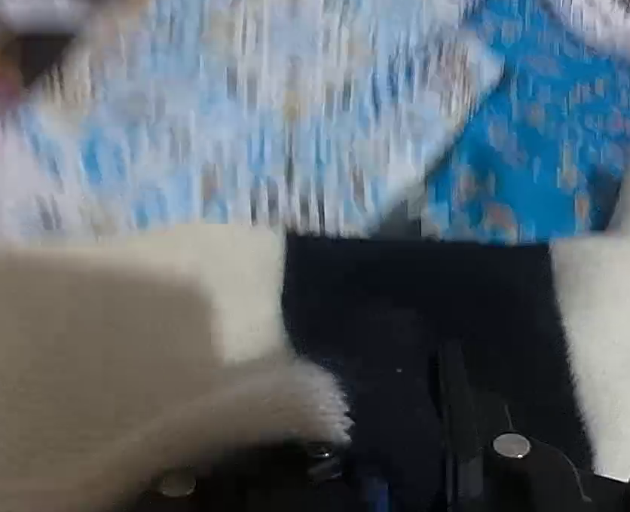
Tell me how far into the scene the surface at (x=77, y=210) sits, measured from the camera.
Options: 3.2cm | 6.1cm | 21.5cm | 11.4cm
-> 11.4cm
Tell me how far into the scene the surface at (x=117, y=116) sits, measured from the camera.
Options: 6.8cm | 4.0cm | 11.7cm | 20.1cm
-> 11.7cm
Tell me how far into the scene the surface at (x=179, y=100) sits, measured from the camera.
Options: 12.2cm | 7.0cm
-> 12.2cm
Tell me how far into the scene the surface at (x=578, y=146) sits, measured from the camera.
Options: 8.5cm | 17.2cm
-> 17.2cm
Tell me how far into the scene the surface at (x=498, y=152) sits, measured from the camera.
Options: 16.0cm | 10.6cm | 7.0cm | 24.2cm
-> 16.0cm
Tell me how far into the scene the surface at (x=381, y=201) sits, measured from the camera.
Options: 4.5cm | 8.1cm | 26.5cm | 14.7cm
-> 14.7cm
